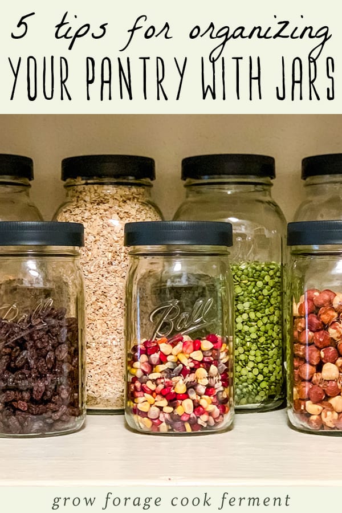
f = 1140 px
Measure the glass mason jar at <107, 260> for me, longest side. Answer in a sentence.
I'd say 23.5 centimeters.
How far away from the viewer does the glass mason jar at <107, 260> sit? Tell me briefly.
Depth: 103.6 centimeters.
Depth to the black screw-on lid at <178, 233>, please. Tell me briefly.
Approximately 94.7 centimeters.
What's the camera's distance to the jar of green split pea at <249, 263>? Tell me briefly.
Maybe 105.1 centimeters.
